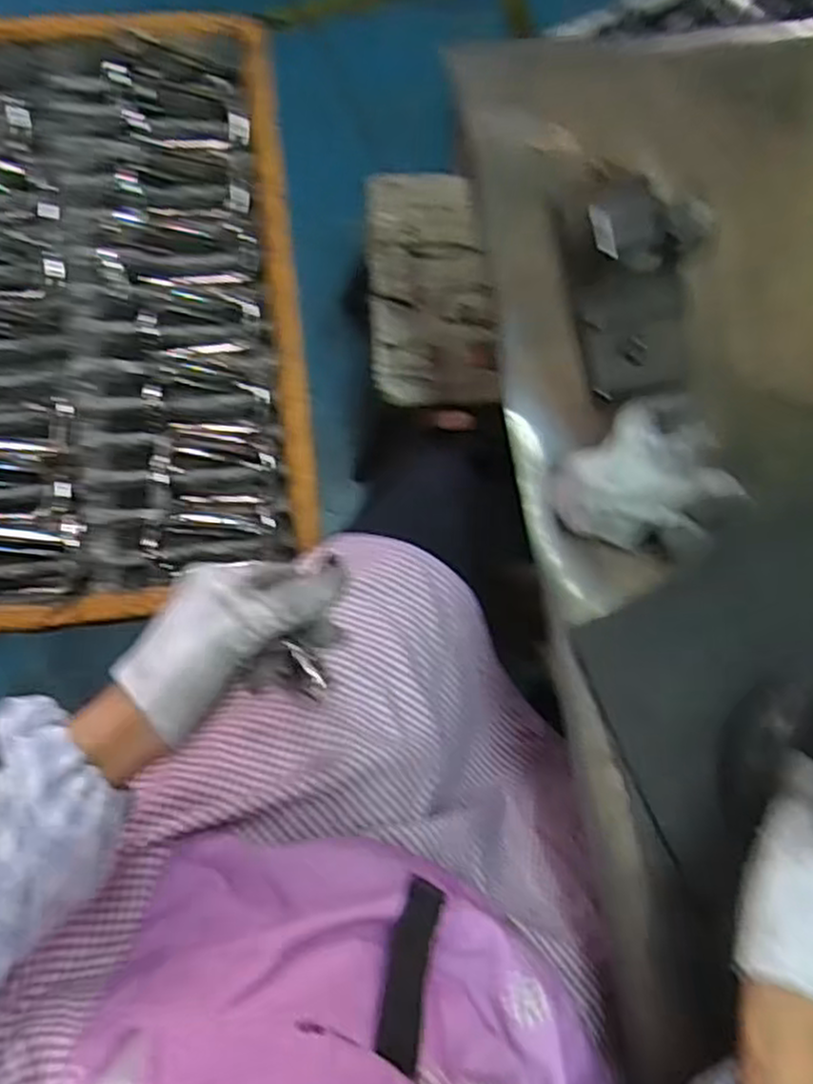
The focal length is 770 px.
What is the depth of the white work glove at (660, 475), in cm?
43.0
